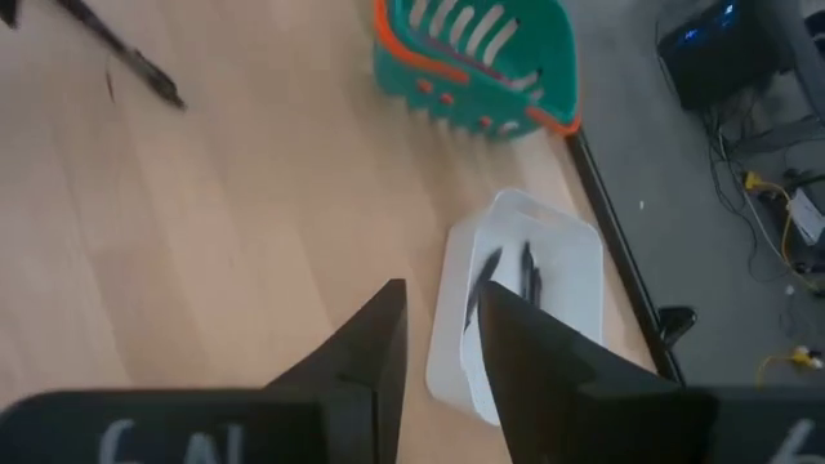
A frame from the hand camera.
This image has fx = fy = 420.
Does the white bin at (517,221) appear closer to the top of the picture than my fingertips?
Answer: yes
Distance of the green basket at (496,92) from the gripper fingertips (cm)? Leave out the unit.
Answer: 31.2
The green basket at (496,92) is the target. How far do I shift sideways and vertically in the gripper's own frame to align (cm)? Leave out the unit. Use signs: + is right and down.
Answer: 6.7, -4.1
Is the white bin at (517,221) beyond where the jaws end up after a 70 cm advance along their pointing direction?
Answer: no
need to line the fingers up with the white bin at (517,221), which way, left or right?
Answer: right
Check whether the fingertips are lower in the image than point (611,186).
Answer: yes
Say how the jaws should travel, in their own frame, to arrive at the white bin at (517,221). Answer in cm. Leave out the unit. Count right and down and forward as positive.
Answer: 9.9, 8.7, 31.2
